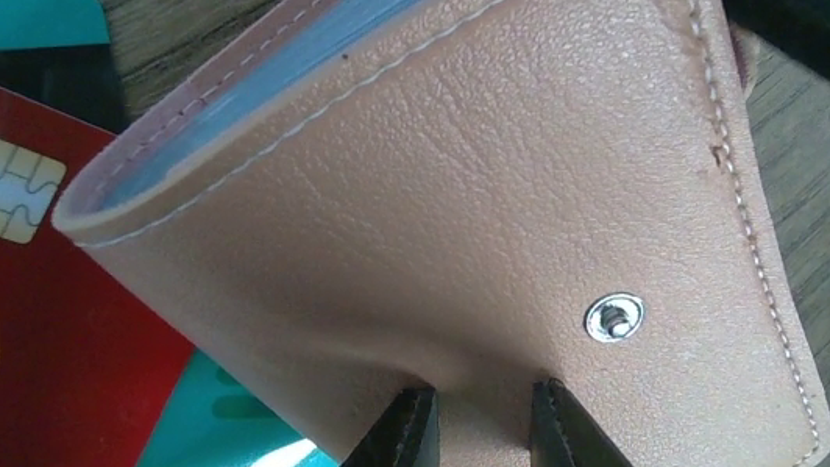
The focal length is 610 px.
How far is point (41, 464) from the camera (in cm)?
8.0
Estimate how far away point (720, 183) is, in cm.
7.8
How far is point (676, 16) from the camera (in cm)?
6.6
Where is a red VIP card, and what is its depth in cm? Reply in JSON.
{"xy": [77, 364], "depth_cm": 8.0}
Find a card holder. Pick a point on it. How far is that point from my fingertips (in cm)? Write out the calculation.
Where the fingertips would meet: pixel (484, 425), depth ≈ 9.5 cm
Card holder: pixel (528, 150), depth ≈ 7.0 cm
Ahead = object depth - fingertip depth = 7.0 - 9.5 = -2.5 cm
Right of the fingertips ≈ 0.5 cm
Down from the fingertips ≈ -4.1 cm
Distance = sqrt(ahead^2 + right^2 + down^2) = sqrt((-2.5)^2 + 0.5^2 + (-4.1)^2) = 4.8 cm
